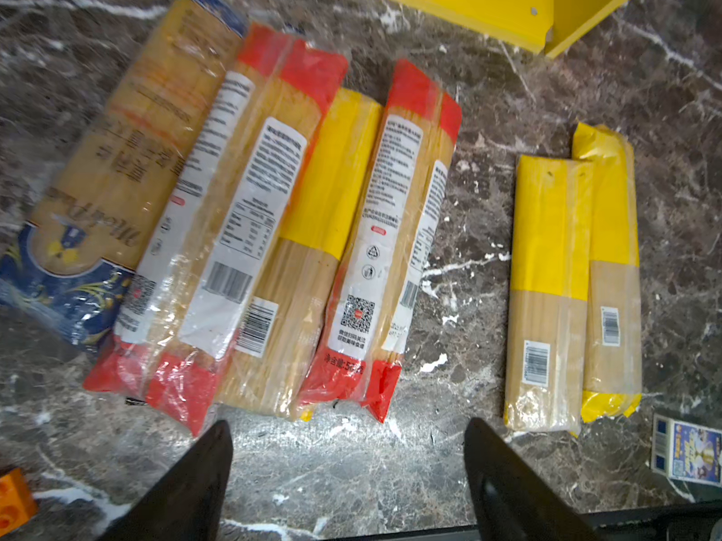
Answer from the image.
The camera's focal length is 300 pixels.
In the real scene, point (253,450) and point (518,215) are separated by 329 millimeters, point to point.
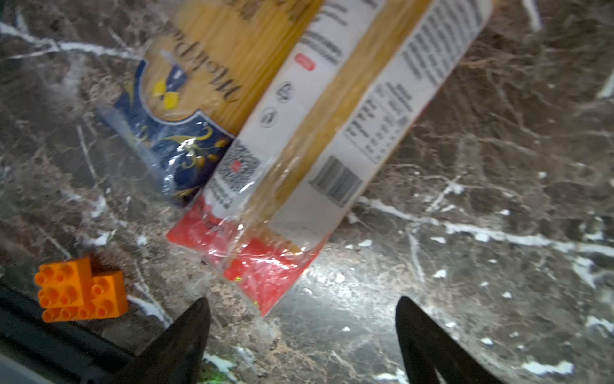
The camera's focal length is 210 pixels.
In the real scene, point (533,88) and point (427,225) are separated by 103 millimeters, point to point.
